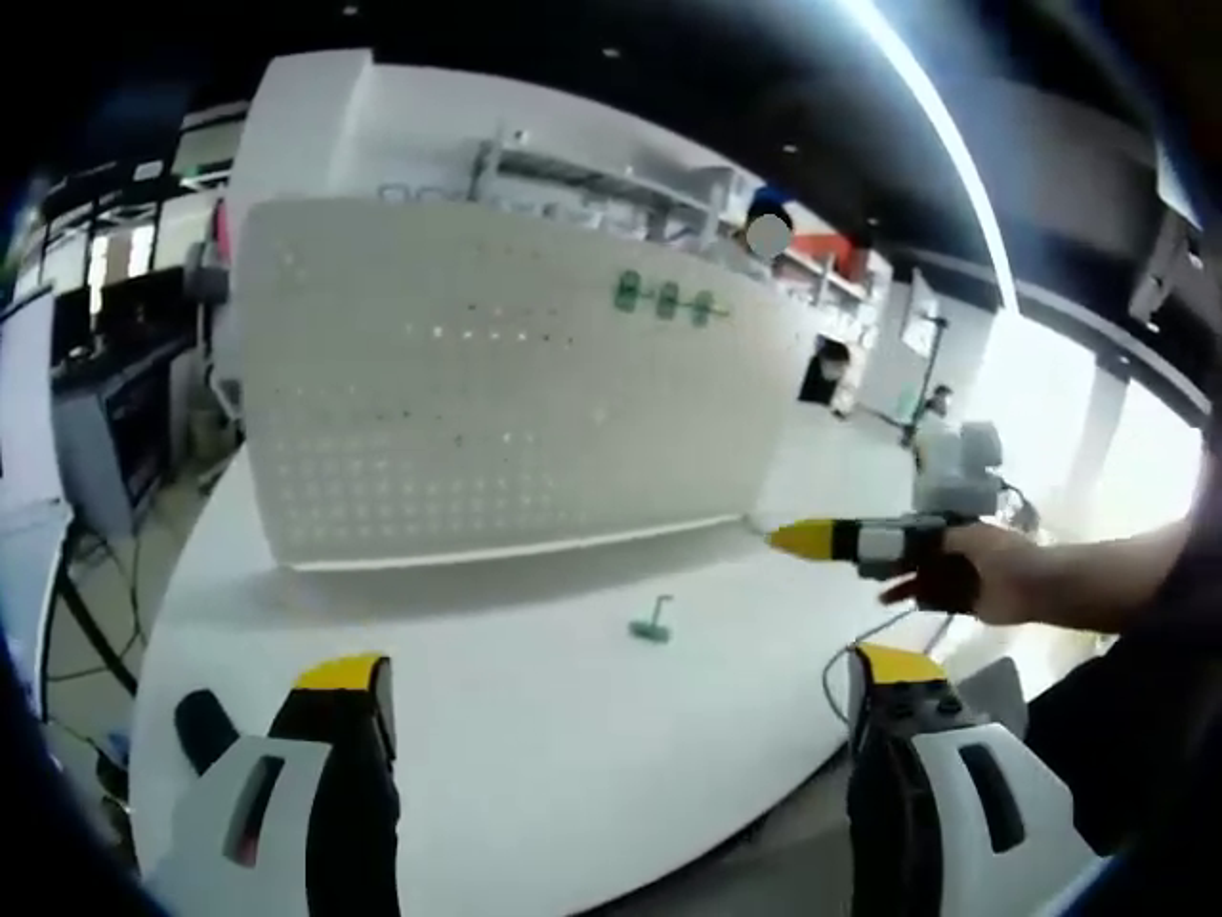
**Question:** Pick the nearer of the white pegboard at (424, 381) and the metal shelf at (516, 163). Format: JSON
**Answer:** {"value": "white pegboard"}

